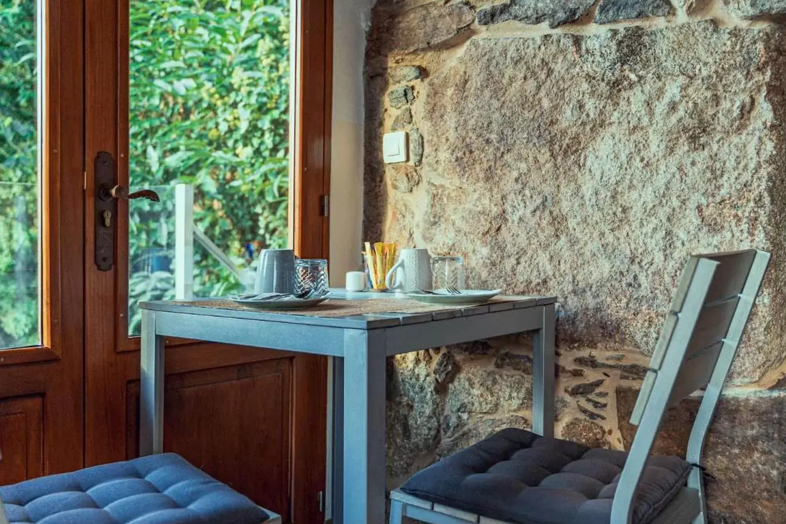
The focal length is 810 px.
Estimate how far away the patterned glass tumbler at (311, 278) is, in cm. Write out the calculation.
Endpoints: (311, 258), (311, 298)
Real size ≈ 8.6 cm
Apparent size = 298 - 258 = 40 px
Distance from the camera = focal length * real size / apparent size = 810 * 8.6 / 40 = 174.2 cm
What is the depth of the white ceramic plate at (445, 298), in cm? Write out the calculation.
Endpoints: (402, 295), (499, 294)
Real size ≈ 22.3 cm
Apparent size = sqrt((499 - 402)^2 + (295 - 294)^2) = 97 px
Distance from the camera = focal length * real size / apparent size = 810 * 22.3 / 97 = 186.2 cm
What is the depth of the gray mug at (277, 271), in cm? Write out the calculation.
Endpoints: (274, 248), (274, 293)
Real size ≈ 9.8 cm
Apparent size = 293 - 248 = 45 px
Distance from the camera = focal length * real size / apparent size = 810 * 9.8 / 45 = 176.4 cm
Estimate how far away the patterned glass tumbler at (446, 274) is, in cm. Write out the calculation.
Endpoints: (449, 255), (449, 292)
Real size ≈ 9.0 cm
Apparent size = 292 - 255 = 37 px
Distance from the camera = focal length * real size / apparent size = 810 * 9.0 / 37 = 197.0 cm
